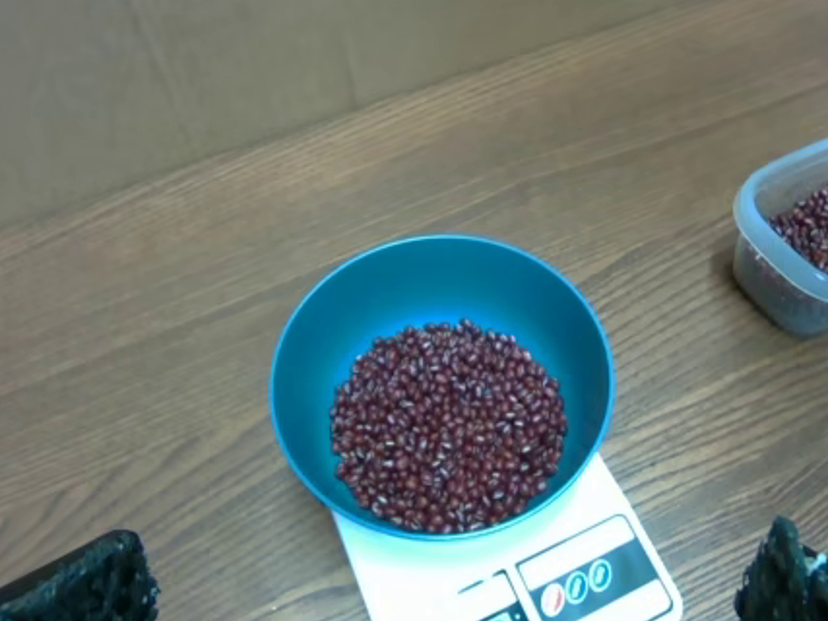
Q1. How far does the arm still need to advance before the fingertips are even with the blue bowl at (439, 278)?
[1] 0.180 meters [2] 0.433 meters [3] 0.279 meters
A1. [3] 0.279 meters

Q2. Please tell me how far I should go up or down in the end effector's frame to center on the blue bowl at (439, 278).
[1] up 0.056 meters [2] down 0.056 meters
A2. [2] down 0.056 meters

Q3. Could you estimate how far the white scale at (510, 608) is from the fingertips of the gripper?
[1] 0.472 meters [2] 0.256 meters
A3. [2] 0.256 meters

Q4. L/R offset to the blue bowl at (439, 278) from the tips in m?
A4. Left 0.012 meters

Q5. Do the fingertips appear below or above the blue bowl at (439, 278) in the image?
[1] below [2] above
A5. [1] below

